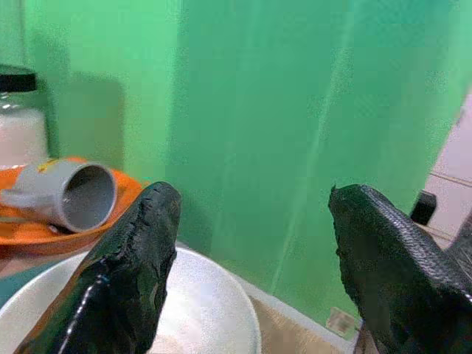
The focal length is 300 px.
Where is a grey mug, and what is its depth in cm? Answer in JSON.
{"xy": [70, 193], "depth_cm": 31.9}
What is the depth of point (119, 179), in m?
0.387
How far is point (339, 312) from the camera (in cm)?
26.1
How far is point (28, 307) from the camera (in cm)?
18.5
